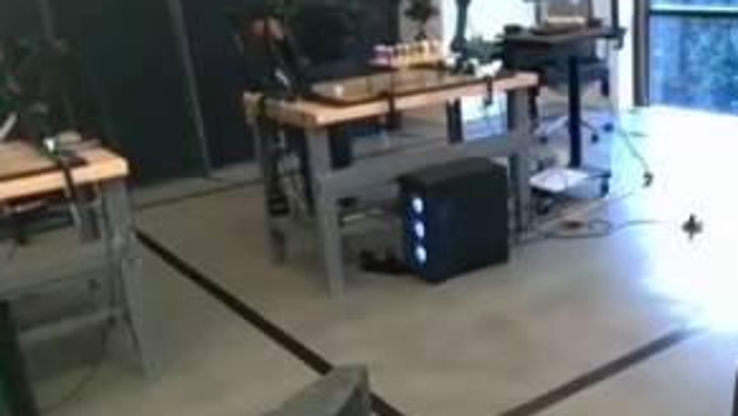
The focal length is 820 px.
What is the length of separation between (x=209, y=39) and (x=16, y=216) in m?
1.958

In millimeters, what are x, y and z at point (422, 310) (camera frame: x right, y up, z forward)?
(226, -422, 3361)

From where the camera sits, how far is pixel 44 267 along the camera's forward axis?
2.828m

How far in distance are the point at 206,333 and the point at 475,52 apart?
1.744 m

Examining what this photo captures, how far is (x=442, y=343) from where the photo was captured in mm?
3081

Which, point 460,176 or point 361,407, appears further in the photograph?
point 460,176

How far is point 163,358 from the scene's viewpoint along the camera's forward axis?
3.199 metres

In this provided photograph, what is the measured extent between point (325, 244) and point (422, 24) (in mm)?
1144

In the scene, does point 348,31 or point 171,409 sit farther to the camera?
point 348,31

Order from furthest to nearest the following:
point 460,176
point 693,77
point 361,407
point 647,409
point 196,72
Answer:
point 693,77 > point 196,72 > point 460,176 > point 647,409 > point 361,407

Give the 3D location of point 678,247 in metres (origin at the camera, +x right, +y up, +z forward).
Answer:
(1.450, -0.181, 3.699)

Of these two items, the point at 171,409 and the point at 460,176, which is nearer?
the point at 171,409

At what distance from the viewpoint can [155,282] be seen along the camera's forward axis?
12.968 feet

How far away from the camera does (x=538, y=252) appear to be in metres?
3.817

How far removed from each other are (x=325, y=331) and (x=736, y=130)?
3.227m

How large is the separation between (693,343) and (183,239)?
2709 mm

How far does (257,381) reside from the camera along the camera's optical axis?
2949 mm

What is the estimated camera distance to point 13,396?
2646mm

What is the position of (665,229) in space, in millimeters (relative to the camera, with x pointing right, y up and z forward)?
(1470, -104, 3922)

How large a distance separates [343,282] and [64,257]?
1.213 metres

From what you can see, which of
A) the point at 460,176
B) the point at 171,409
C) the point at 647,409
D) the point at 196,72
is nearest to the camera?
the point at 647,409

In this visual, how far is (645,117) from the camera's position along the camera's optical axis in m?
5.512

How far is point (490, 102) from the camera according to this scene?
3.801 meters
